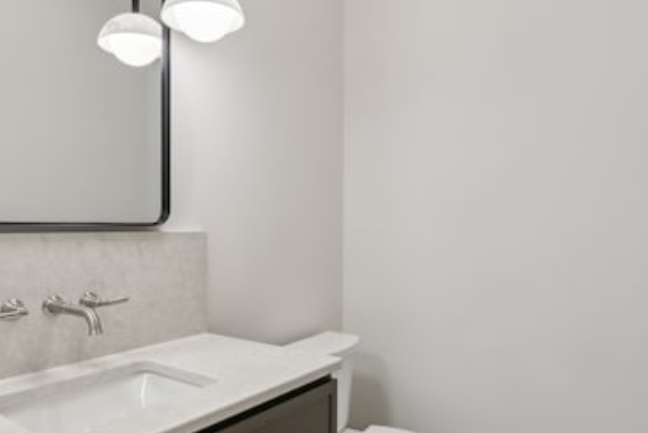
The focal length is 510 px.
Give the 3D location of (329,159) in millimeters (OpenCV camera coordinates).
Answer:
(15, -248, 2283)

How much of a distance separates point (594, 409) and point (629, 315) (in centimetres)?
35

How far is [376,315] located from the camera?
7.44 ft

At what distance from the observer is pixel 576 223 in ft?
6.10

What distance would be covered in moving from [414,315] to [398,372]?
10.3 inches

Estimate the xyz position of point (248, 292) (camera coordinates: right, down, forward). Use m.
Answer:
(-0.28, 0.27, 1.81)

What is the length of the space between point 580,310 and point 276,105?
1.32 m

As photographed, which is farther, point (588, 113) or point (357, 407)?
point (357, 407)

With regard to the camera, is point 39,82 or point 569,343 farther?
point 569,343

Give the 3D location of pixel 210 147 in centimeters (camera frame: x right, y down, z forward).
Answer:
(-38, -23, 168)

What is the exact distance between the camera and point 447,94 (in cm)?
212

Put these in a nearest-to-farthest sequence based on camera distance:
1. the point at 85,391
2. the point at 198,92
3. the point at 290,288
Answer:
the point at 85,391 → the point at 198,92 → the point at 290,288

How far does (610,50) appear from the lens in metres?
1.82

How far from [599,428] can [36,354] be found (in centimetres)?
179

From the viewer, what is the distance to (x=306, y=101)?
2.15 m

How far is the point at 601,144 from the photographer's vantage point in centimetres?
183

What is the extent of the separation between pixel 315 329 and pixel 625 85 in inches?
55.8

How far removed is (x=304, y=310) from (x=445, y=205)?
712 millimetres

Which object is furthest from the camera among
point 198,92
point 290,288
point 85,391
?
point 290,288

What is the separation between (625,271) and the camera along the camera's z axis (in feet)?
5.84

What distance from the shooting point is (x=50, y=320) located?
1.16 metres

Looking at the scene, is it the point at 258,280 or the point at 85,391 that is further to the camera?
the point at 258,280

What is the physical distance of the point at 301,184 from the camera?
210 centimetres
